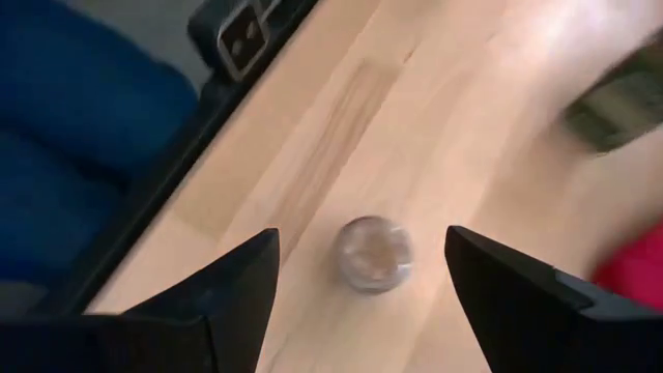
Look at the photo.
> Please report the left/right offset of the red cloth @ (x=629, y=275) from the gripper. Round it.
16 cm right.
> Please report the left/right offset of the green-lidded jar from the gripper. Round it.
17 cm right.
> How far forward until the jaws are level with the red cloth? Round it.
The red cloth is 7 cm ahead.
